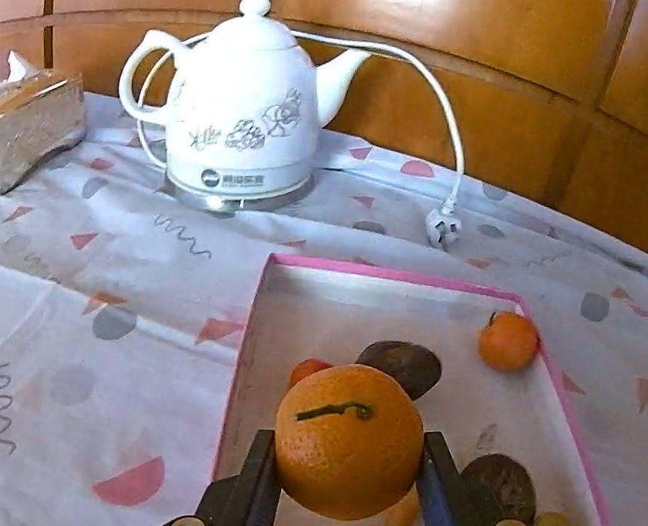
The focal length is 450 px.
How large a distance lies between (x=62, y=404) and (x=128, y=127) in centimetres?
42.6

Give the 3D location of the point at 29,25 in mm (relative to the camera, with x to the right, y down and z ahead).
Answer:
(-482, -408, 549)

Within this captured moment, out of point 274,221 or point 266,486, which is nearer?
point 266,486

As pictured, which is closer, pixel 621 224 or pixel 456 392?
pixel 456 392

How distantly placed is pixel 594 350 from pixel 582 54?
0.322m

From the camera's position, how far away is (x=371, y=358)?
0.786 feet

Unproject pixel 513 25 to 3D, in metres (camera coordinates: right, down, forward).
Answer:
(0.199, -0.266, 0.411)

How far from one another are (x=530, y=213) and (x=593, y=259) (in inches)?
3.57

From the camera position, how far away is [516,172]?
0.493 m

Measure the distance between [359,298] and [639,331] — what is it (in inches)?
11.08

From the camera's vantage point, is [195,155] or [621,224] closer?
[195,155]

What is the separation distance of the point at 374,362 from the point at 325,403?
13.9 centimetres

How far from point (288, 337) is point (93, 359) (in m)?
0.123

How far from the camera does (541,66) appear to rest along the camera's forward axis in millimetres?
425

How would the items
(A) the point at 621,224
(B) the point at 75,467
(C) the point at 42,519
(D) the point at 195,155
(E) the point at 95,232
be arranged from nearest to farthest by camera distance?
(C) the point at 42,519
(B) the point at 75,467
(E) the point at 95,232
(D) the point at 195,155
(A) the point at 621,224

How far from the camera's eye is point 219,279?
1.036ft

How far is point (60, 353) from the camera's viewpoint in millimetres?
240

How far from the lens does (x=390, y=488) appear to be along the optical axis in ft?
0.312

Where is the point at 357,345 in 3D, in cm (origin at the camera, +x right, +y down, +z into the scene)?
(2.1, 5.2, 28.0)

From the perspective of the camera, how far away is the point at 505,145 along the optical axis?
1.583 feet

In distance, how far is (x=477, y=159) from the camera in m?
0.500

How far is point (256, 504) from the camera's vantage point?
82 mm

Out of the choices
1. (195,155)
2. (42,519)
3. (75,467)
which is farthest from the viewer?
(195,155)
